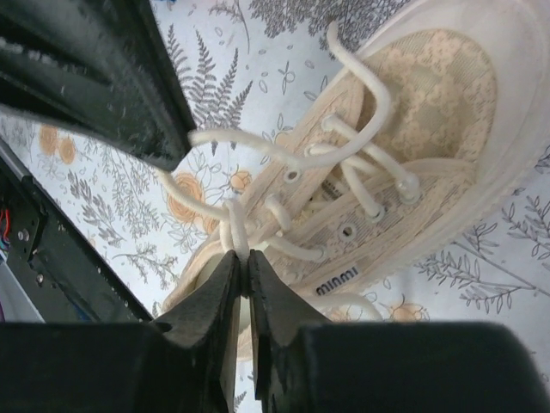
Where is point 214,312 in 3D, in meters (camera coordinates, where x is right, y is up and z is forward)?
(-0.014, -0.024, 0.084)

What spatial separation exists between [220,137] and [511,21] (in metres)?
0.118

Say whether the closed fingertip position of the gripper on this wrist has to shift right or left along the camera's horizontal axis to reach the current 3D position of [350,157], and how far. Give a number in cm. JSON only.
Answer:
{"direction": "right", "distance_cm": 4.6}

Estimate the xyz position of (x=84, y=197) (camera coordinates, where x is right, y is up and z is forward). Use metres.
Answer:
(-0.197, 0.009, 0.369)

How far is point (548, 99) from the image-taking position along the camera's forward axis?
0.149 meters

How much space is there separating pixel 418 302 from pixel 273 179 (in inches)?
4.40

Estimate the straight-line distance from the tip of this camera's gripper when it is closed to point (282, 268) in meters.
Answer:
0.033

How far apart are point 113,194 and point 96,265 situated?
8.0 centimetres

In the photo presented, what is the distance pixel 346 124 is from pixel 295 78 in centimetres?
8.8

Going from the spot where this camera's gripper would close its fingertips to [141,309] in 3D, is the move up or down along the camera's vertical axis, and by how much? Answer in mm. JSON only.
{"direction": "down", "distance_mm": 77}

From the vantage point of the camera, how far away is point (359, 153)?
171mm

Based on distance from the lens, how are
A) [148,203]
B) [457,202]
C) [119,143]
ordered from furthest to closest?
1. [148,203]
2. [457,202]
3. [119,143]

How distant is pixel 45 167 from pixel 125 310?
0.195m

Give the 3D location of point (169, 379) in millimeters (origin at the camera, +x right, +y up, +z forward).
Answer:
(-14, -22, 47)

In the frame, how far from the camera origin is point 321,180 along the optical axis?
17.2 cm

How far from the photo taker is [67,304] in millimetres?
387

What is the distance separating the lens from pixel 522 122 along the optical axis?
150mm

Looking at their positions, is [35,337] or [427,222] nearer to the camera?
[35,337]

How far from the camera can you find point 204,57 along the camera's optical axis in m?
0.282

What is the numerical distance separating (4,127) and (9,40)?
456 millimetres

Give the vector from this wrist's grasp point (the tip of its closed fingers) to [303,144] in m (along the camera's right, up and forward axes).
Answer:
(0.026, 0.050, 0.034)

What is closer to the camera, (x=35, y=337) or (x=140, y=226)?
(x=35, y=337)

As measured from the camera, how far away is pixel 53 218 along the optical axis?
0.399m

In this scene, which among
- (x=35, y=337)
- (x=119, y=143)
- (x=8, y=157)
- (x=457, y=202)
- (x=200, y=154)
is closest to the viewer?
(x=35, y=337)

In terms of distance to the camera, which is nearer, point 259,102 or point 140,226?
point 259,102

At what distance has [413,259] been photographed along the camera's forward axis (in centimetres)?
18.4

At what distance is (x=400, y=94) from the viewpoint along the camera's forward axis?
0.181m
